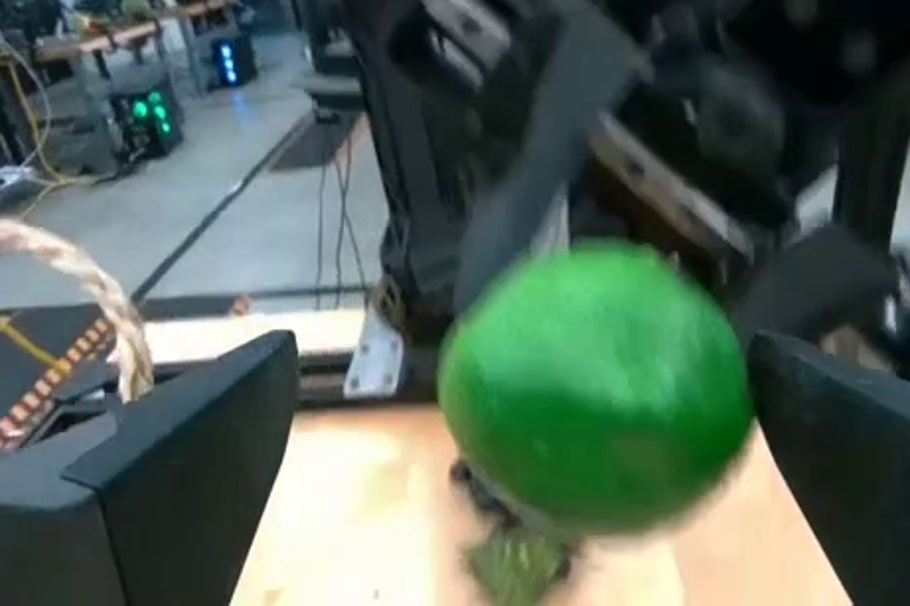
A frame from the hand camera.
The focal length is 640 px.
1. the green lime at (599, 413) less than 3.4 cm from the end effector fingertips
yep
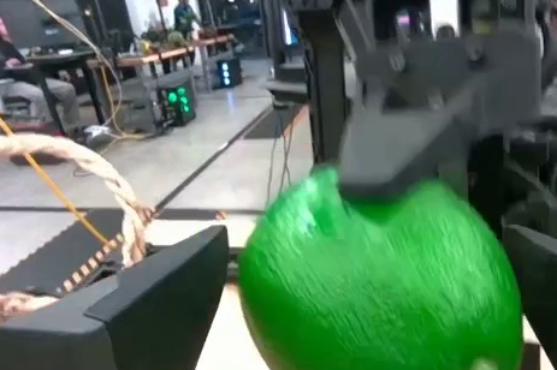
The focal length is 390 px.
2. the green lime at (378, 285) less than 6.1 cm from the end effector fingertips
yep
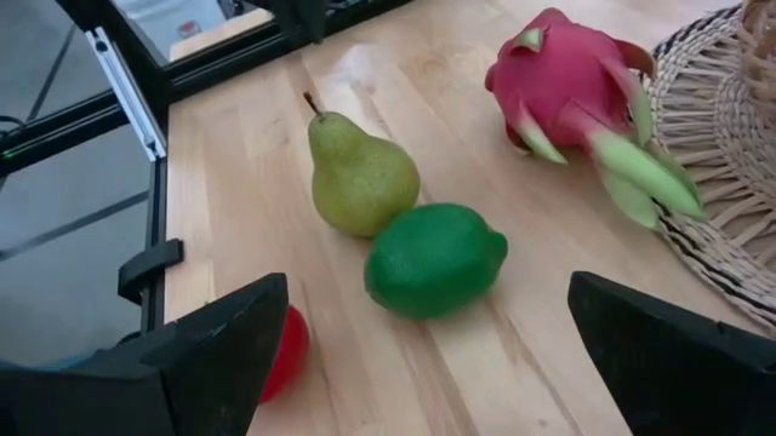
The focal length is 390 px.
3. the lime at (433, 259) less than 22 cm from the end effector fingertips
yep
